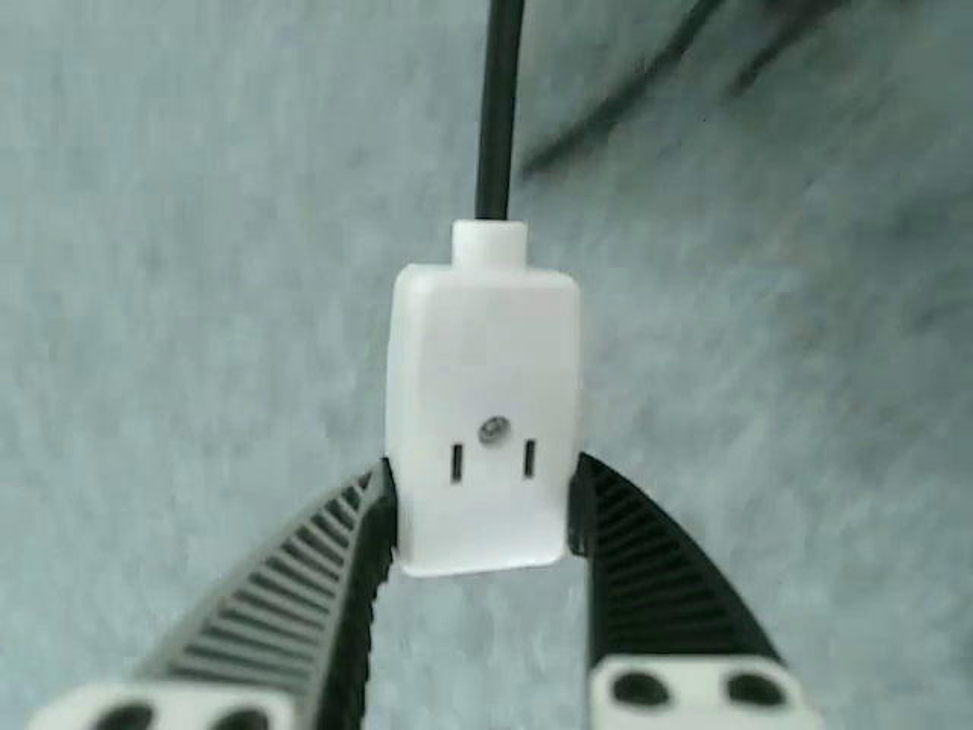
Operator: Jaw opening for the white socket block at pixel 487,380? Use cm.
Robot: 3.5 centimeters
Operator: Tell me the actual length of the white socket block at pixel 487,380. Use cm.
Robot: 6.1 centimeters
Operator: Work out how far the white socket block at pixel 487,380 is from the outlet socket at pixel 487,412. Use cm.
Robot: 0.6 centimeters
